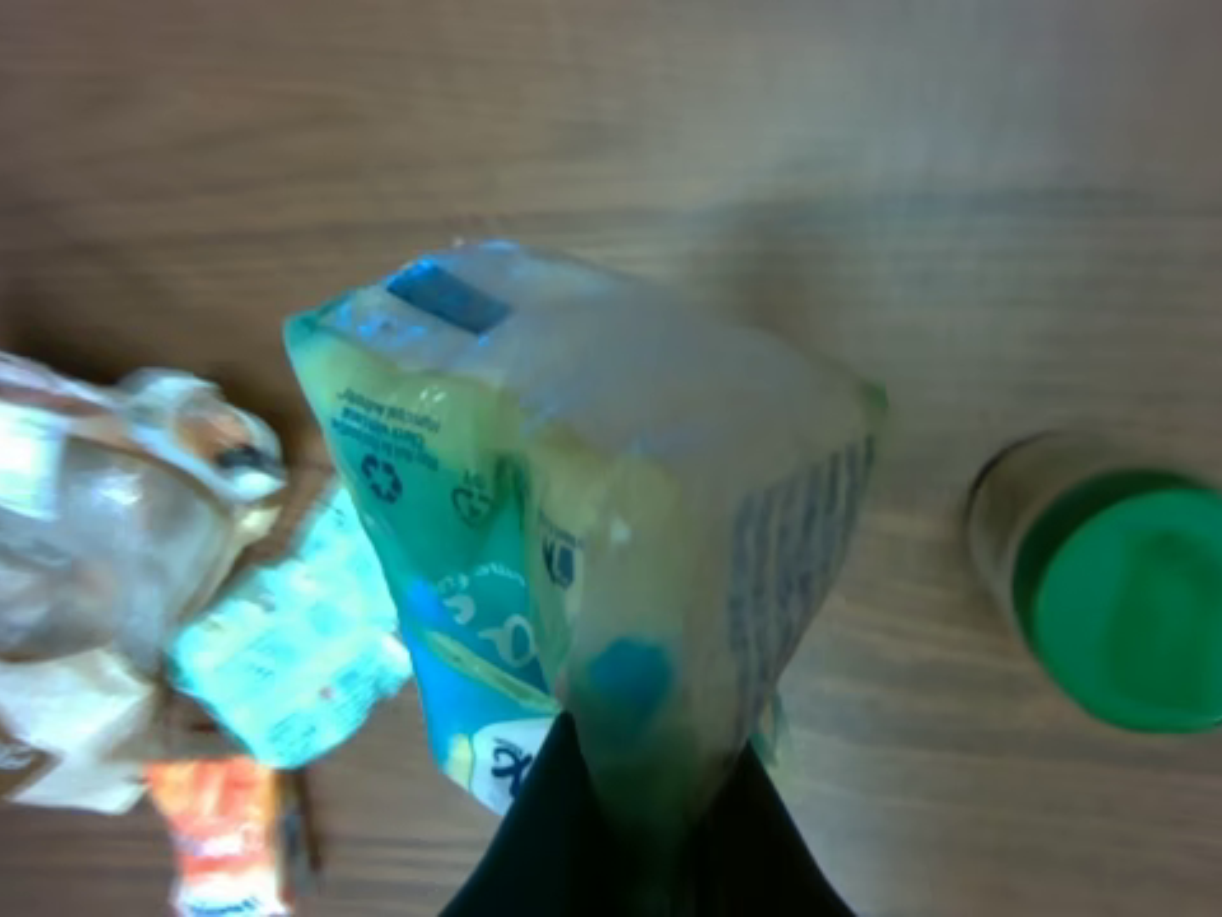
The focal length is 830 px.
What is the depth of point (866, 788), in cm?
31.6
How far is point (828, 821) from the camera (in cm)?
32.2
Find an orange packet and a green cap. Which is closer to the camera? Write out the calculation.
Orange packet: at (215, 793), depth ≈ 32.4 cm
Green cap: at (1167, 615), depth ≈ 17.9 cm
Comparison: 17.9 < 32.4
Closer: green cap
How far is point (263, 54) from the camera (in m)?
0.29
